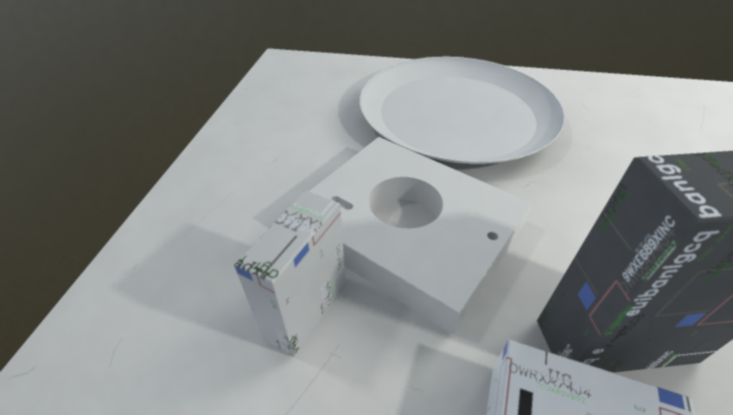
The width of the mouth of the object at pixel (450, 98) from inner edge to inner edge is 18.9 centimeters.
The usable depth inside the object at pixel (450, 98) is 1.4 centimeters.
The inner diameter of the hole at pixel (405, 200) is 5.1 centimeters.
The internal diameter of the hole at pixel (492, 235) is 0.7 centimeters.
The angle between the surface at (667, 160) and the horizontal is 0 degrees.
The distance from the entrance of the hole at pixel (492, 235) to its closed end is 0.6 centimeters.
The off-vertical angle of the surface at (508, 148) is 88 degrees.
